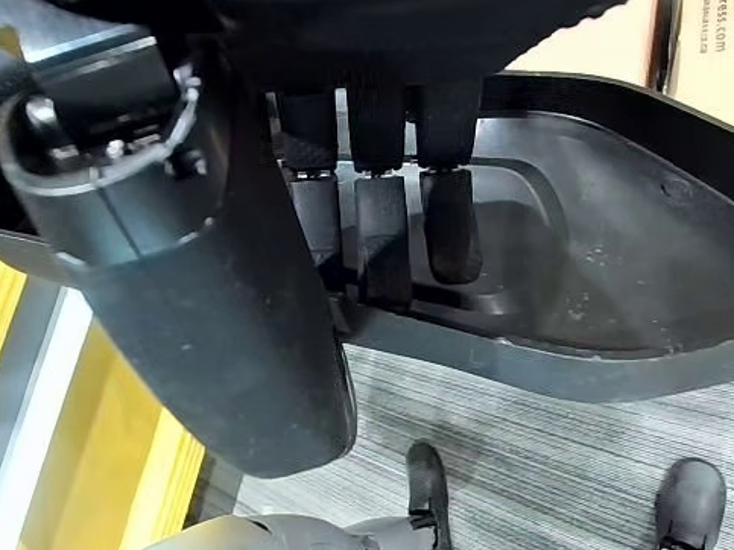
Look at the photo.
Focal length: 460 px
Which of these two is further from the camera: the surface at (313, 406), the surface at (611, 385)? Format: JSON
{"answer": "surface at (611, 385)"}
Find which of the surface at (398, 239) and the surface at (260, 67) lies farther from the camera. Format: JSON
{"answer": "surface at (398, 239)"}
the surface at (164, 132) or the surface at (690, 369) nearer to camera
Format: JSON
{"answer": "surface at (164, 132)"}
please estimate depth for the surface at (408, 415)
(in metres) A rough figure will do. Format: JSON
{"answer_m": 0.82}
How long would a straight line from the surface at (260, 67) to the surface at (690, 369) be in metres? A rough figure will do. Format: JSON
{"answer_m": 0.11}
